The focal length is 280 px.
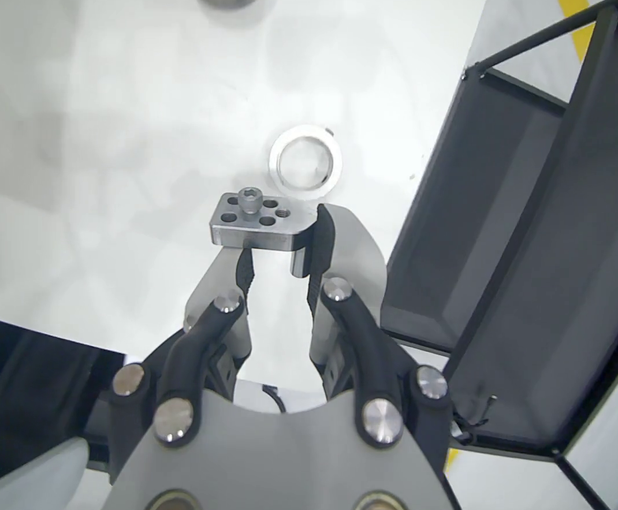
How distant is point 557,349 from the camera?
52.8 centimetres

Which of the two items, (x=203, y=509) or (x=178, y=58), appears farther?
(x=178, y=58)

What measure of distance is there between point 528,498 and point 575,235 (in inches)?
59.92

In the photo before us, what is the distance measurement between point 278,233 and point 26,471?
1.827ft

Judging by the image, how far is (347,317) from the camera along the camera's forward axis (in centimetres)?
8.2

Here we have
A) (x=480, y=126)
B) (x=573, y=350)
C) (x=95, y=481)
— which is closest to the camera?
(x=573, y=350)

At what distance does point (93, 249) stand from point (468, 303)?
3.084ft

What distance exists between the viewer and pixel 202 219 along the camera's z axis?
196mm

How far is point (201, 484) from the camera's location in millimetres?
51

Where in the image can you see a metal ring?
(305, 163)

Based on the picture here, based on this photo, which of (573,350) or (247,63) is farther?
(573,350)

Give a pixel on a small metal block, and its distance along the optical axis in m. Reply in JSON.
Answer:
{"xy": [253, 220], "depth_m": 0.104}

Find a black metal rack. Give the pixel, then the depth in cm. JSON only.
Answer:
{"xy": [531, 236], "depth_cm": 44.6}

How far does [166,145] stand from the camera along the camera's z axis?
175 mm

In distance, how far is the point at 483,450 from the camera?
553 millimetres

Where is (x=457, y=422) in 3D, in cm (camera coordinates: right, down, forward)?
(27.7, 31.6, 54.2)

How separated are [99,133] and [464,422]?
27.51 inches

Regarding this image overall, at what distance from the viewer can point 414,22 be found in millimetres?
161

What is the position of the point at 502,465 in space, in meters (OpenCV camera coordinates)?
(0.818, 0.892, 1.192)

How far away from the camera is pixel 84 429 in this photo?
52.6 cm
